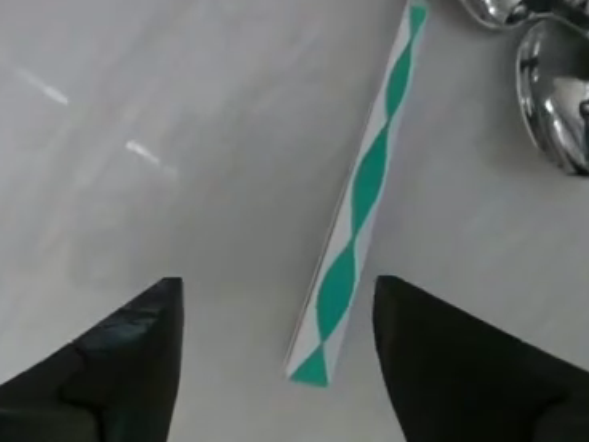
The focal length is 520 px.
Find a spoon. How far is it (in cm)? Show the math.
Position in the image: (570, 82)
Endpoints: (572, 31), (572, 173)
Size in pixels = 173 − 31 = 142 px
Real size ≈ 4.4 cm
Depth = focal length × real size ÷ size in pixels = 520 × 4.4 ÷ 142 = 16.1 cm
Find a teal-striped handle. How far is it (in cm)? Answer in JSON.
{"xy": [336, 281], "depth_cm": 15.9}
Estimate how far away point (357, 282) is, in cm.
15.9
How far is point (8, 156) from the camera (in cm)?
16.2
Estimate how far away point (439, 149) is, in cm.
16.4
